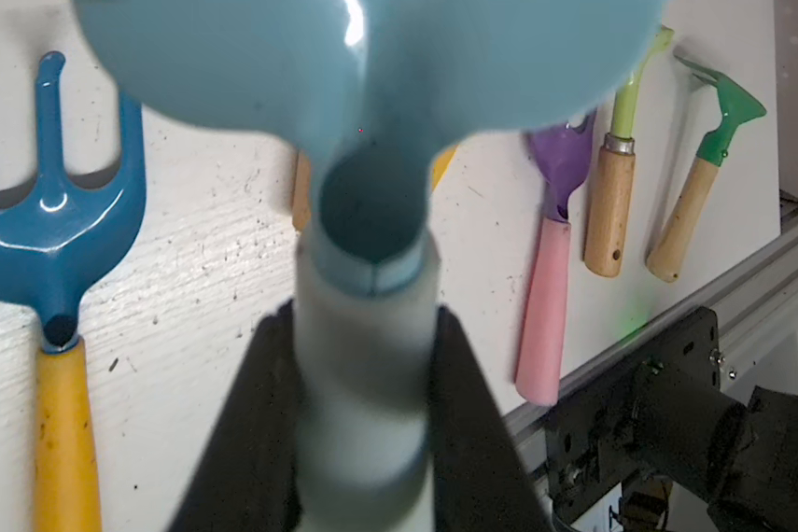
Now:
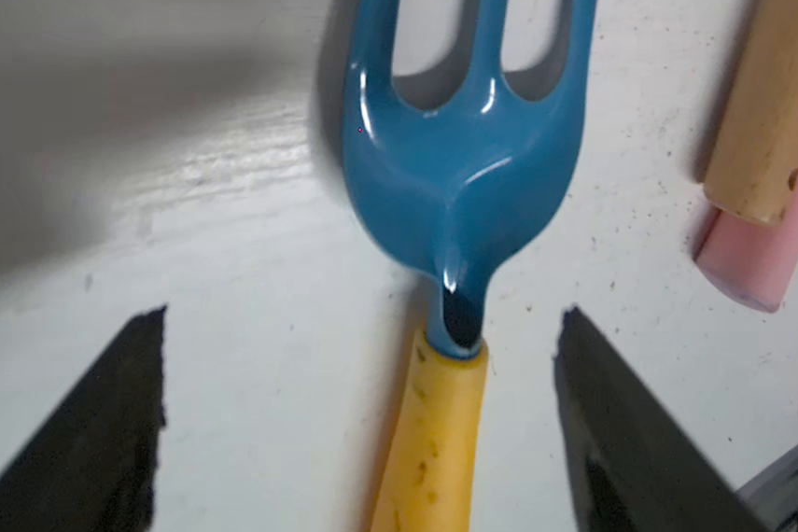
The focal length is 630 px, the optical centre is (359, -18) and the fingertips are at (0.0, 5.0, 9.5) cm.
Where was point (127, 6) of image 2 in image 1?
out of view
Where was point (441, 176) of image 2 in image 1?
[39, 246]
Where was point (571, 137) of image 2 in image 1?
[136, 204]
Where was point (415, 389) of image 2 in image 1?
[37, 380]
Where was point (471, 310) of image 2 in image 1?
[68, 322]
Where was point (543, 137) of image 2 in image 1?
[114, 208]
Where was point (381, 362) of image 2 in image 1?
[25, 371]
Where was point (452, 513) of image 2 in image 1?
[69, 454]
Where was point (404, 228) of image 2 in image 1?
[6, 281]
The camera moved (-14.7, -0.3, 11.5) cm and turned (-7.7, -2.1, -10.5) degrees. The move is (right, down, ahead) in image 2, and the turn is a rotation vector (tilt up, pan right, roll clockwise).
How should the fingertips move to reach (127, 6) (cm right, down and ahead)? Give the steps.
Match in image 1: out of view, so can't triangulate
Estimated depth: about 10.3 cm
Right of the camera = (x - centre x) * depth / focal length = (127 - 359) * 10.3 / 630 = -3.8 cm
Down from the camera = (y - centre y) * depth / focal length = (6 - (-18)) * 10.3 / 630 = 0.4 cm
From the fingertips = (right, down, depth) - fingertips = (-3.8, 0.4, 10.3) - (0.0, 5.0, 9.5) = (-3.8, -4.6, 0.8) cm
Between the fingers? no
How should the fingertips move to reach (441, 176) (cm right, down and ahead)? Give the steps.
Match in image 1: (39, 246)
Lens distortion: small
Without the rotation = (39, 246) rotated by (7.7, 2.1, 10.5) degrees = (47, 92)
Disparity in x = 47 - 441 = -394 px
Pixels from centre = 47 - 359 = -312 px
Depth = (focal length * move right - pixels from centre * move ahead) / disparity = (630 * (-14.7) - (-312) * 11.5) / (-394) = (-9261 - (-3588)) / (-394) = -5673 / (-394) = 14.4 cm
Right of the camera: about 1.9 cm
Down from the camera: about 4.2 cm
From the fingertips = (right, down, depth) - fingertips = (1.9, 4.2, 14.4) - (0.0, 5.0, 9.5) = (1.9, -0.8, 4.9) cm
Between the fingers? no
